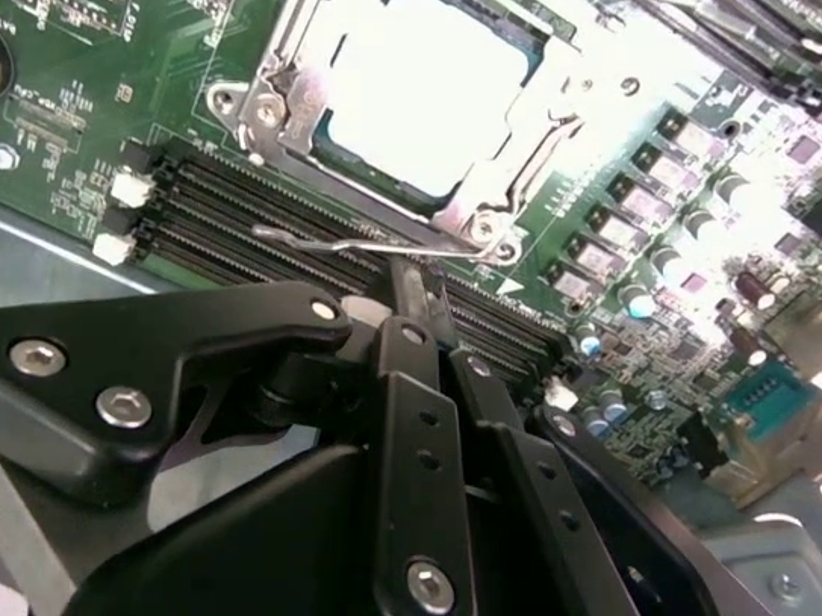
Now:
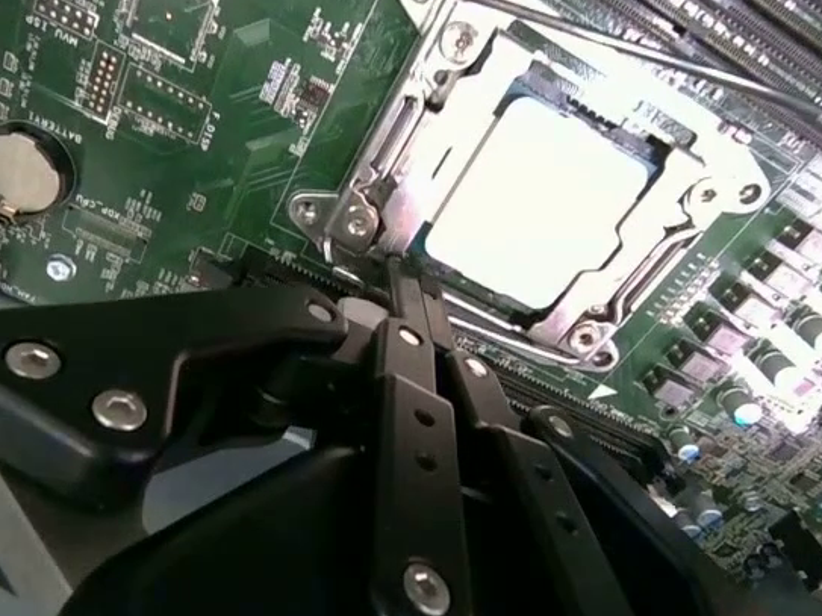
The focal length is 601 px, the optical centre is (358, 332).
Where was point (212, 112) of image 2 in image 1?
[132, 3]
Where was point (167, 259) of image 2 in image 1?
[101, 149]
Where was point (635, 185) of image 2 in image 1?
[517, 73]
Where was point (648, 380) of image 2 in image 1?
[550, 274]
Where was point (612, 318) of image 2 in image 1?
[509, 209]
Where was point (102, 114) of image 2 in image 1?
[32, 4]
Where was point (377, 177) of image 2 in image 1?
[281, 65]
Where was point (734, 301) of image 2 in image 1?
[622, 194]
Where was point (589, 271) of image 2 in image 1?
[483, 160]
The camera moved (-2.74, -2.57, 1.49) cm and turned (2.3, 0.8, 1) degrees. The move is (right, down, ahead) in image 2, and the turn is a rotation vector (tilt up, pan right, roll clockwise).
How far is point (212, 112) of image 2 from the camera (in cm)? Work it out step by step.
In image 1: (132, 3)
Lens distortion: small
Without the rotation = (132, 3) rotated by (-2.3, -0.8, -1) degrees = (122, 36)
Disparity in x = 122 - 212 = -90 px
Pixels from centre = 122 - 358 = -236 px
Depth = (focal length * move right - pixels from centre * move ahead) / disparity = (601 * (-2.74) - (-236) * 1.49) / (-90) = (-1646.74 - (-351.64)) / (-90) = -1295.1 / (-90) = 14.4 cm
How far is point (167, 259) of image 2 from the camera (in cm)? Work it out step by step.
In image 1: (101, 149)
Lens distortion: small
Without the rotation = (101, 149) rotated by (-2.3, -0.8, -1) degrees = (91, 179)
Disparity in y = 179 - 259 = -80 px
Pixels from centre = 179 - 332 = -153 px
Depth = (focal length * move down - pixels from centre * move ahead) / disparity = (601 * (-2.57) - (-153) * 1.49) / (-80) = (-1544.57 - (-227.97)) / (-80) = -1316.6 / (-80) = 16.5 cm
